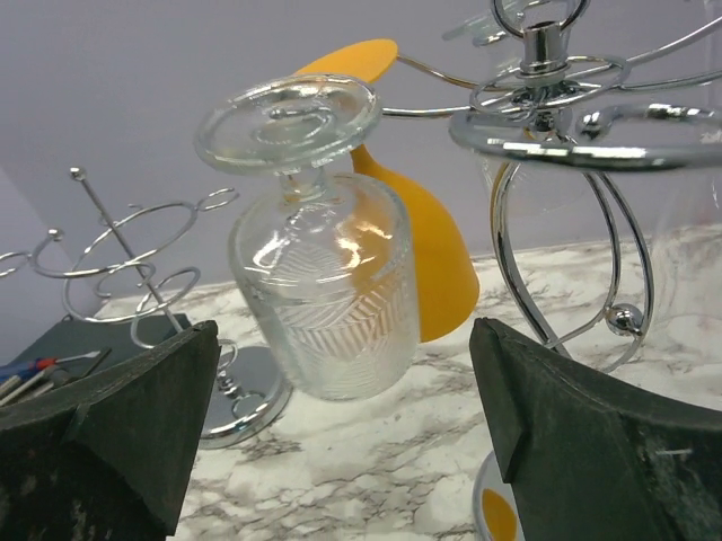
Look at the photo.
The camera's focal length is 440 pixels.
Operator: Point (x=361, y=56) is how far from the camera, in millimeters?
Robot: 223 millimeters.
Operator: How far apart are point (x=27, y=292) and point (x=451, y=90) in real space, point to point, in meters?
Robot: 0.803 meters.
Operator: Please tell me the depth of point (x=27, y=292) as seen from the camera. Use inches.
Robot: 31.2 inches.
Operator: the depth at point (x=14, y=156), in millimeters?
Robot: 758 millimeters.
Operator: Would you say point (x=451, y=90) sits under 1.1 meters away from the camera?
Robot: Yep.
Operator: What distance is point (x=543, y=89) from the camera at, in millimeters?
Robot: 167 millimeters.
